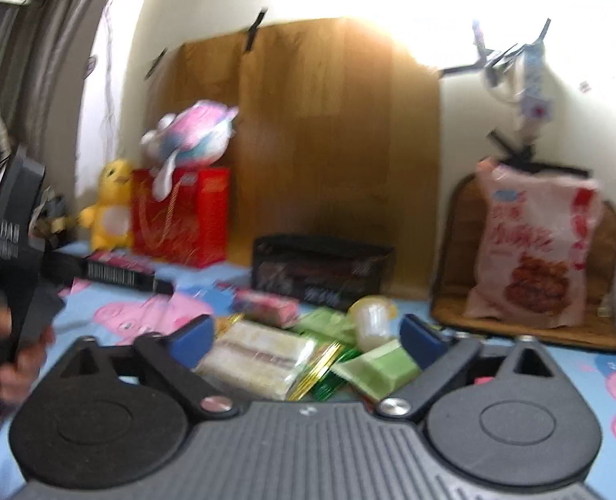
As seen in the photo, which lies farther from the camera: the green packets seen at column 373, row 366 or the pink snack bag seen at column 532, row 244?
The pink snack bag

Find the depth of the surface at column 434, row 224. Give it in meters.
Around 0.476 m

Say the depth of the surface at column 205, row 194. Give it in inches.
Around 20.9 in

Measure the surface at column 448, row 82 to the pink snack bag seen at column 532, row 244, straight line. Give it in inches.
Around 12.0 in

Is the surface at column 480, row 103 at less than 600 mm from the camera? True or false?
True

